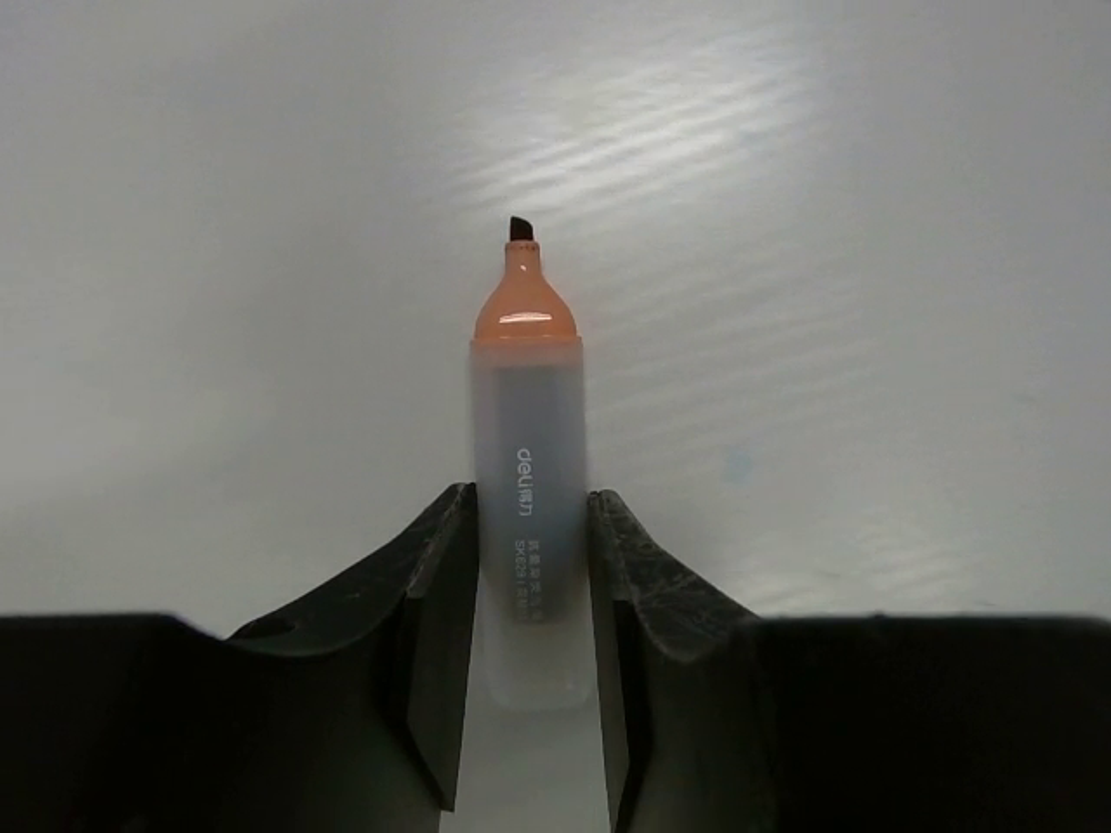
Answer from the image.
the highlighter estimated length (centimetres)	10
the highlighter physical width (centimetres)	2
